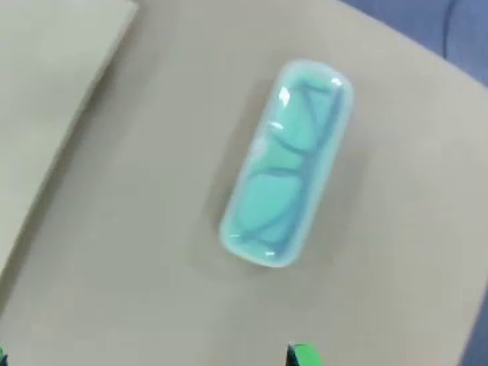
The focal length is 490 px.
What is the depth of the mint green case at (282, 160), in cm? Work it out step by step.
True size ≈ 6.2 cm
Opposite edges: (249, 148), (326, 177)
Size in pixels = √((326 - 249)² + (177 - 148)²) = 82 px
Depth = focal length × true size / size in pixels = 490 × 6.2 / 82 = 37.0 cm
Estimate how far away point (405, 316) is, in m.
0.368
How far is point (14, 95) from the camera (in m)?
0.307
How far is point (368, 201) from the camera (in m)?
0.370
